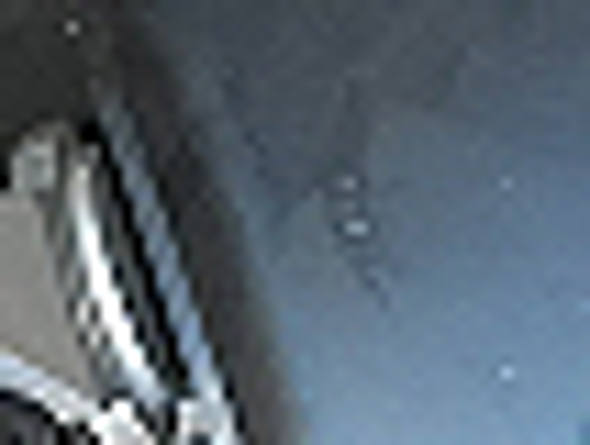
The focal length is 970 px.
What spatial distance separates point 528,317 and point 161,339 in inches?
5.32

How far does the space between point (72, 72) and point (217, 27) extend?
0.256ft

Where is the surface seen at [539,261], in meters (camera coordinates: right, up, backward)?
(0.086, -0.013, -0.402)

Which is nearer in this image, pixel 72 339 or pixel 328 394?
pixel 72 339

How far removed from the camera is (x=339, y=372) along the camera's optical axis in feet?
1.33

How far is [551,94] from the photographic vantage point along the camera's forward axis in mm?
404

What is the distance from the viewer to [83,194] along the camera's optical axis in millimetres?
342

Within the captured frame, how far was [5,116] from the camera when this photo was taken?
1.460 feet

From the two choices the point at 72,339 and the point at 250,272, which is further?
the point at 250,272

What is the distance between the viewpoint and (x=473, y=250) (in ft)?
1.33

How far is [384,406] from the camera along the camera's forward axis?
0.40 metres

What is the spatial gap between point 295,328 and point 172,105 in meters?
0.10

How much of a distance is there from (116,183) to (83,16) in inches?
3.49

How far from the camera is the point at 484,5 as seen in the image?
16.04 inches

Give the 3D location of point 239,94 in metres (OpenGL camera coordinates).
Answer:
(-0.023, 0.053, -0.412)

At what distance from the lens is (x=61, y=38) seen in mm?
448

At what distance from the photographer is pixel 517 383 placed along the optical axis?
0.40m

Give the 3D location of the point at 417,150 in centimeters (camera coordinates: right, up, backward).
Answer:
(4.5, 2.9, -40.7)

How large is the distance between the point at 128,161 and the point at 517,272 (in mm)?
150

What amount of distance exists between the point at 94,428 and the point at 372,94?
17.2 cm
